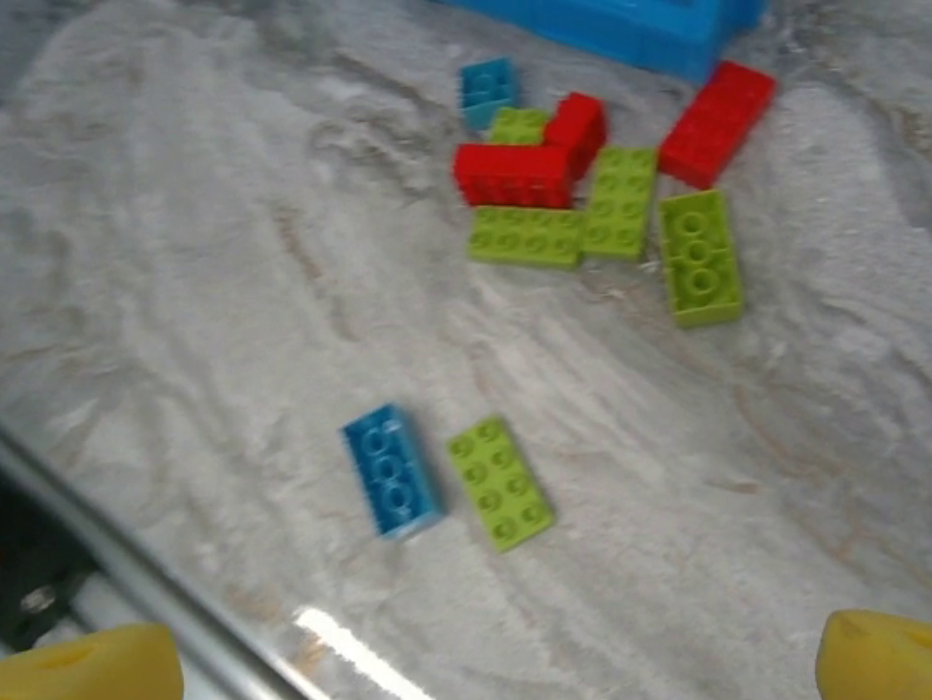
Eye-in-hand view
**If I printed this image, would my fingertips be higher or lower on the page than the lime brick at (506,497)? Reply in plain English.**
The fingertips are lower in the image.

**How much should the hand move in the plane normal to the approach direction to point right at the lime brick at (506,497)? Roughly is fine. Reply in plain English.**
Move the gripper 1 cm to the right and 11 cm down.

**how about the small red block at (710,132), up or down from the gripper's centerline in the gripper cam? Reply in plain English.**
Should be up.

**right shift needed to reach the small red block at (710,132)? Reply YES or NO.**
YES

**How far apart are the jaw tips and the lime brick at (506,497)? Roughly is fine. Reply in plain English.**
About 23 cm straight-line.

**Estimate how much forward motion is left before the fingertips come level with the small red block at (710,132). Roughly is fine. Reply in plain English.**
I'd say 30 cm.

